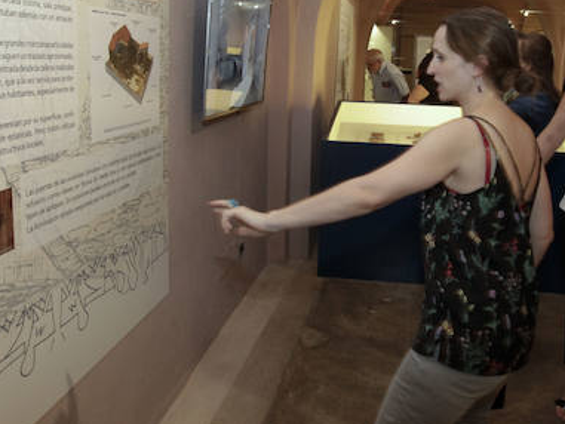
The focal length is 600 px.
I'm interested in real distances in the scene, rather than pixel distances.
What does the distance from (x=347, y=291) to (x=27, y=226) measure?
3.06 meters

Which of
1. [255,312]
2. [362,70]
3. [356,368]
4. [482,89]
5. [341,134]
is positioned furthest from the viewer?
[362,70]

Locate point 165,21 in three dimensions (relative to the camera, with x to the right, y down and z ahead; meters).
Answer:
(-0.45, -0.76, 2.37)

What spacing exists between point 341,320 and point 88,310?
2.21m

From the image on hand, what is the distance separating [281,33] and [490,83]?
352cm

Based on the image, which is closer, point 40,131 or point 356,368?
point 40,131

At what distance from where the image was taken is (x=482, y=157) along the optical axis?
1353 mm

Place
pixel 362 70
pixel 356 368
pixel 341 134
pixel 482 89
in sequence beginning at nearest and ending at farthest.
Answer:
pixel 482 89 < pixel 356 368 < pixel 341 134 < pixel 362 70

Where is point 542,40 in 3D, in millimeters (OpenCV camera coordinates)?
(1585, -1040, 3419)

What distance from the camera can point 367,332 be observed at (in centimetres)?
383

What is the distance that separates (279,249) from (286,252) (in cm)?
10

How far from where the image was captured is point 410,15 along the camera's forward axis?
79.0 ft

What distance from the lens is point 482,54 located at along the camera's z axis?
140cm

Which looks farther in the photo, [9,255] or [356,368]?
[356,368]

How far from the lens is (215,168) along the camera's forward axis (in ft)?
11.0

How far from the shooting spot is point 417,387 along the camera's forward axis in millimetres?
1500

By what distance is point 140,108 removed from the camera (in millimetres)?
2252

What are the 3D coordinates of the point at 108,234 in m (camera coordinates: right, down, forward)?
(-0.58, 0.07, 2.16)

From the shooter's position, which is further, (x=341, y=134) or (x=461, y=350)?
(x=341, y=134)

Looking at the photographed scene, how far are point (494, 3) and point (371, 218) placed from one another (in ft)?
62.9

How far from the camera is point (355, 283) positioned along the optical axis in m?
4.61

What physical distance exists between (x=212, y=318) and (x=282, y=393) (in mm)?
618

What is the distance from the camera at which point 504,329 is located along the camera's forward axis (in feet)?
4.75
